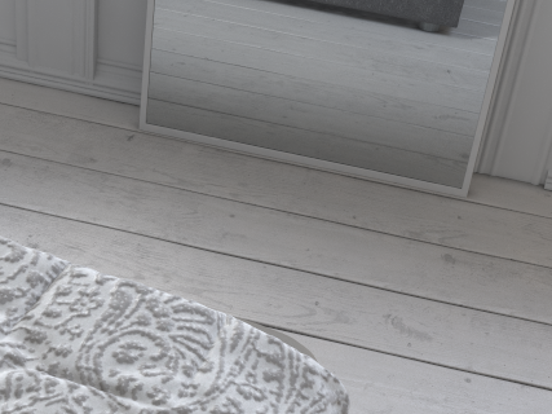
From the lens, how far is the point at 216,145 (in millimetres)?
2312

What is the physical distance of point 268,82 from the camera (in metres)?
2.23

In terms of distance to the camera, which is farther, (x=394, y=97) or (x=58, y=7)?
(x=58, y=7)

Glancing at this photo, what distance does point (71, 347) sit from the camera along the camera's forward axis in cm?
83

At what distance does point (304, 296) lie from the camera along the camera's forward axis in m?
1.92

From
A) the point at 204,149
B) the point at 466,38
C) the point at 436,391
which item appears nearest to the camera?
the point at 436,391

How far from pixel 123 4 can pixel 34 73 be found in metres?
0.26

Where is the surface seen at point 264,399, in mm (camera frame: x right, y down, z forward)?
(-9, 144, 852)

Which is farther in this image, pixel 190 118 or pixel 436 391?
pixel 190 118

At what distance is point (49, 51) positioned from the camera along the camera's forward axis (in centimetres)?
242

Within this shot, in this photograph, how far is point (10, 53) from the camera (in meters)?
2.45

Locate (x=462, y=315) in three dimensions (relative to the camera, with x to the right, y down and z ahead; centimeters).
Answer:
(31, 18, 192)

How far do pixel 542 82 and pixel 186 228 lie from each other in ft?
2.42

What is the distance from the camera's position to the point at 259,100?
7.38 feet

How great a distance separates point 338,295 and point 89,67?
814mm

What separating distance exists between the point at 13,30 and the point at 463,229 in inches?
40.5

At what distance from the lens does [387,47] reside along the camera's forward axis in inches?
84.7

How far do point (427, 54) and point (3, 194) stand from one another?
815 mm

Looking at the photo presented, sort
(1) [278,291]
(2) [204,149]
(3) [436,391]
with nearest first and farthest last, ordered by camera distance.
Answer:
(3) [436,391], (1) [278,291], (2) [204,149]

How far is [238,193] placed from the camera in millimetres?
2169

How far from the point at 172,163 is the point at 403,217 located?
46 centimetres

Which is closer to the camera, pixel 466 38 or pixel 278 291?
pixel 278 291

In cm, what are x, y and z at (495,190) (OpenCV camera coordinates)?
(43, -3, 228)
